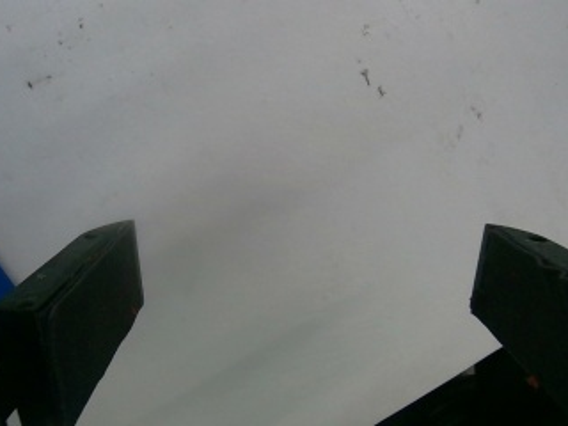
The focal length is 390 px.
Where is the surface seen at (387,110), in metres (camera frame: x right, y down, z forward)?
(0.049, -0.048, 0.185)

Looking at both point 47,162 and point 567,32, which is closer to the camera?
point 47,162

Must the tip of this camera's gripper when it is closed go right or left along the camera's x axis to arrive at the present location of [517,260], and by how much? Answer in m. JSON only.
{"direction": "right", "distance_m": 0.044}

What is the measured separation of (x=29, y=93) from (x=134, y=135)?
4.4 centimetres

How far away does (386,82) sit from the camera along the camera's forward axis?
183mm

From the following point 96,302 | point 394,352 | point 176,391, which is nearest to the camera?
point 96,302

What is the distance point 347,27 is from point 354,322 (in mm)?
141

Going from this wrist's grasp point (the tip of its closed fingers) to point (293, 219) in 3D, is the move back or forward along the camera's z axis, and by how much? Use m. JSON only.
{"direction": "forward", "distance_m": 0.068}

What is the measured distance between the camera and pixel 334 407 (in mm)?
200

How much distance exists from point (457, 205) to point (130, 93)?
16.4 centimetres

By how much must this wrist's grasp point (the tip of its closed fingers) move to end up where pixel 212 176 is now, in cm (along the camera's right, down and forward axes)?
(-3.7, -2.4, 5.8)

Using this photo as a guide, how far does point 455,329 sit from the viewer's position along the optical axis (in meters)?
0.208

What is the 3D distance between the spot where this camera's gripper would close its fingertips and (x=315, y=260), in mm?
75

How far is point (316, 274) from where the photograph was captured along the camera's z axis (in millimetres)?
188

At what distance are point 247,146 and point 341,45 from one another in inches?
2.48

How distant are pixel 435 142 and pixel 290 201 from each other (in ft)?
0.256

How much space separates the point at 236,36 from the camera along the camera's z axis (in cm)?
16.7

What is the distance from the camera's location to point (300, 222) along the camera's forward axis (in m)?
0.183

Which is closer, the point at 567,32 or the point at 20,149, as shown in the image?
the point at 20,149

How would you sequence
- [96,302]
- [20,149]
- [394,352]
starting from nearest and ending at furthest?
[96,302]
[20,149]
[394,352]

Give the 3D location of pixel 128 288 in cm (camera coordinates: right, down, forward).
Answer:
(-3.7, 1.8, 9.1)

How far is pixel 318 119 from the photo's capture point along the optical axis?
0.179 m

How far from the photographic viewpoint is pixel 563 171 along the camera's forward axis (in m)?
0.209

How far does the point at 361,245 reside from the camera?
7.51 inches

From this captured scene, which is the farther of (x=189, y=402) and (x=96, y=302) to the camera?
(x=189, y=402)

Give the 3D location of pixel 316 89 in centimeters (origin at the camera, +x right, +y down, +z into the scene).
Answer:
(1.5, -5.6, 17.7)

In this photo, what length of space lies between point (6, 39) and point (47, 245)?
85mm
